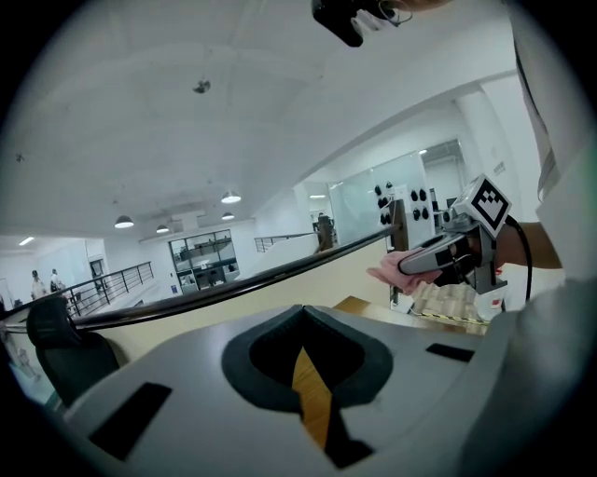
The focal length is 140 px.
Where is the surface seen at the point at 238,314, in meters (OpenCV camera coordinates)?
(-0.239, 0.295, 0.469)

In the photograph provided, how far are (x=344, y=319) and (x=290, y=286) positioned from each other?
1.781 ft

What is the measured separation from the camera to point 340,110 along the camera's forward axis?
4.973 feet

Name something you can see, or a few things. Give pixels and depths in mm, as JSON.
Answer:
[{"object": "cloth", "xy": [387, 271], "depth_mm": 196}]

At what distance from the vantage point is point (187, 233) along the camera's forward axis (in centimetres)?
502.7

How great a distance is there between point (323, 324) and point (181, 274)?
7340mm

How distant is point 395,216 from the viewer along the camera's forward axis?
4.672 feet

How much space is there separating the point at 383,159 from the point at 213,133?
12.819 ft

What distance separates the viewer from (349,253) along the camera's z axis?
0.80 m

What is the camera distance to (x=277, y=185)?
11.308 ft

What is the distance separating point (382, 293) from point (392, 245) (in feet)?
1.90

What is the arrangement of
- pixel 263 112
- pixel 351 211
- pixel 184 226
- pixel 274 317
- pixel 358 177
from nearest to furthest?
pixel 274 317 < pixel 263 112 < pixel 358 177 < pixel 351 211 < pixel 184 226

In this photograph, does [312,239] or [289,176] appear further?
[289,176]

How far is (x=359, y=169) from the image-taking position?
3.48 m

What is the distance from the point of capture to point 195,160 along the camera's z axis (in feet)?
9.09

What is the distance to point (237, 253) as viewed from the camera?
18.963 ft

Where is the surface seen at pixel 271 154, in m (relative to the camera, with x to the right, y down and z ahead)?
(-0.761, -2.155, 3.296)

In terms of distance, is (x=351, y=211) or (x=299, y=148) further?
(x=351, y=211)
